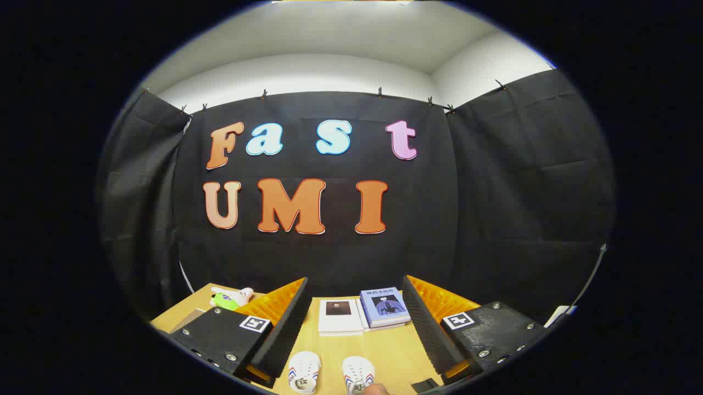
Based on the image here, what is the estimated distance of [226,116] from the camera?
81.1 cm

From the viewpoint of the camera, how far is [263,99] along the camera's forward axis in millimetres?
867

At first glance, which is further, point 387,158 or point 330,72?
point 330,72

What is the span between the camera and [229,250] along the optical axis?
2.606 ft

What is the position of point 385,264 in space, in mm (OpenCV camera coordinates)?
(154, 367, 914)

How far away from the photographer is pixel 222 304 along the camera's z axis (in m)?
0.436

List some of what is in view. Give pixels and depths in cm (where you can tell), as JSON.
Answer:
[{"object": "wooden table", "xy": [395, 351]}, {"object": "plush toy", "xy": [231, 298], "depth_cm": 49.7}]

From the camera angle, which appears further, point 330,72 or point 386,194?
point 330,72

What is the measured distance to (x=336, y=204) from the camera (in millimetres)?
888

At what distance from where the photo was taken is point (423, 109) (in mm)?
1015

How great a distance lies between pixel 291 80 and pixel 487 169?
1.522 m

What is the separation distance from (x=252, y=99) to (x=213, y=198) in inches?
31.04

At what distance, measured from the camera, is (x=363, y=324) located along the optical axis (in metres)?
0.503

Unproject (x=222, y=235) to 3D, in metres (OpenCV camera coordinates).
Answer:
(-0.748, 0.198, 0.791)

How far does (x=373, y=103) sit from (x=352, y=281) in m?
1.217

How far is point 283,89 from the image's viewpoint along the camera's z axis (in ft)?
3.127

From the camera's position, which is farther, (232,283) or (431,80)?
(431,80)

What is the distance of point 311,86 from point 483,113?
1191 millimetres
